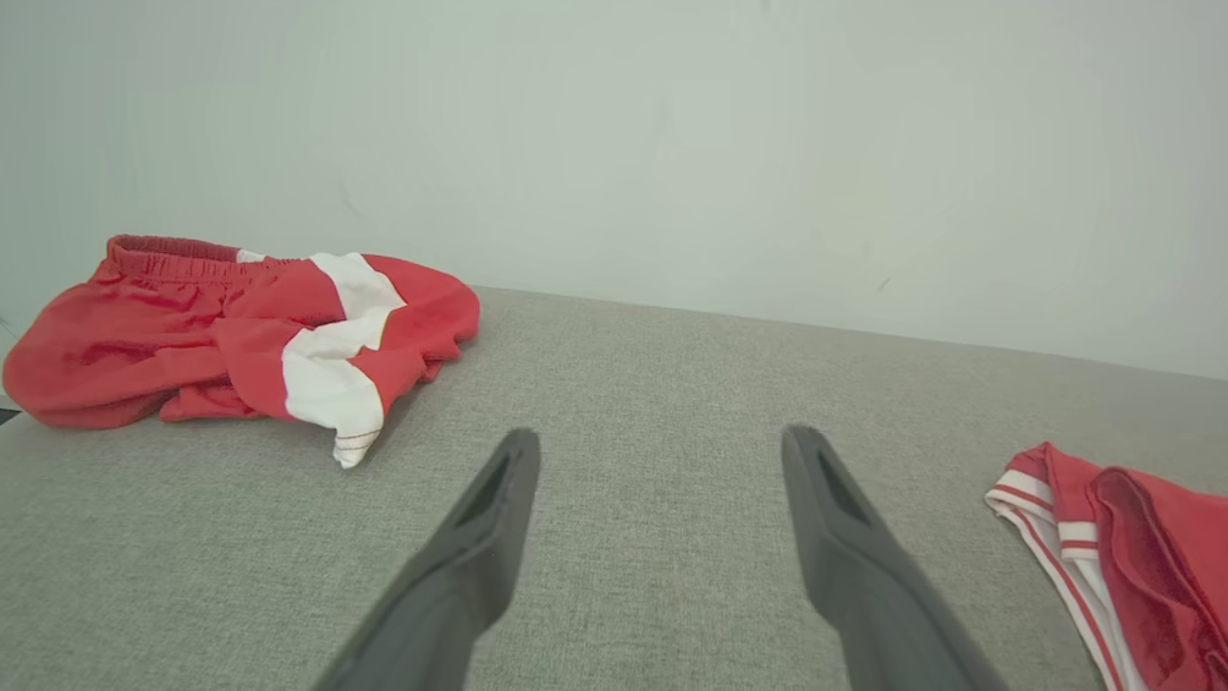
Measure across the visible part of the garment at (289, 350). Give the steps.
True size ≈ 21.1 cm
Opposite edges: (41, 314), (436, 372)
Size in pixels = √((436 - 41)² + (372 - 314)²) = 399 px
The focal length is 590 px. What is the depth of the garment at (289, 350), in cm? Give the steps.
Depth = focal length × true size / size in pixels = 590 × 21.1 / 399 = 31.2 cm
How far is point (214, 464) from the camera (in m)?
0.268
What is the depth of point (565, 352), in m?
0.386
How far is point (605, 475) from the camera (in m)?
0.284
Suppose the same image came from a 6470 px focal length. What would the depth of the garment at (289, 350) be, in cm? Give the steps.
Depth = focal length × true size / size in pixels = 6470 × 21.1 / 399 = 342.1 cm
